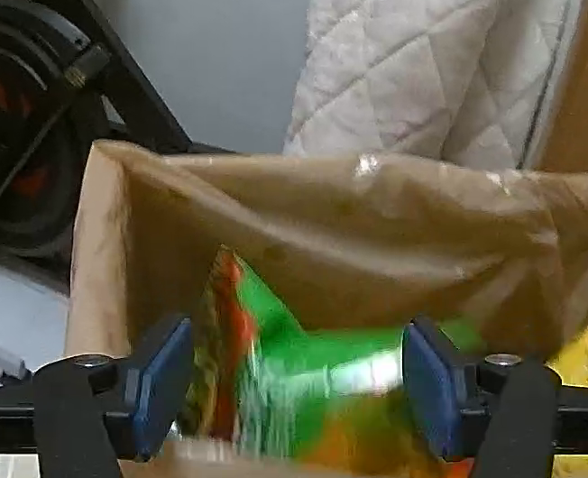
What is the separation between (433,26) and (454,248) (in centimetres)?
40.0

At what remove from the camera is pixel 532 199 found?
34.7 centimetres

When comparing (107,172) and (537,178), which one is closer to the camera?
(107,172)

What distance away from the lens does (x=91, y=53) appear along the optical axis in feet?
3.331

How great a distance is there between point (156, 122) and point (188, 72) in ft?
0.914

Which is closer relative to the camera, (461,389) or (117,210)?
(461,389)

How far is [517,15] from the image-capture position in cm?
69.0

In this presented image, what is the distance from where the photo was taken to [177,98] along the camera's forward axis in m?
1.303

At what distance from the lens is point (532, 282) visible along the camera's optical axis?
1.186ft

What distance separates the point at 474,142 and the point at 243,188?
50.7 cm

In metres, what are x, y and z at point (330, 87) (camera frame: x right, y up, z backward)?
(0.041, 0.171, -0.746)

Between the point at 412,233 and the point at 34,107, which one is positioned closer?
the point at 412,233

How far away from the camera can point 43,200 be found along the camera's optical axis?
1169mm

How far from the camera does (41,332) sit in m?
1.178

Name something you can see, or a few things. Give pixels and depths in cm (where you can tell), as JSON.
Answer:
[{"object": "green snack packet", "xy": [300, 372]}, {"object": "brown paper bag", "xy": [380, 209], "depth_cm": 32.7}, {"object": "exercise bike", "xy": [37, 66], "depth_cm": 101.7}]

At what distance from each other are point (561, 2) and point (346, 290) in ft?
1.763

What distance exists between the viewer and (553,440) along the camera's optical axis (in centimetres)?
7.9

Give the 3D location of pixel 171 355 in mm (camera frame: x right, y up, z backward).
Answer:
(-22, -22, -122)
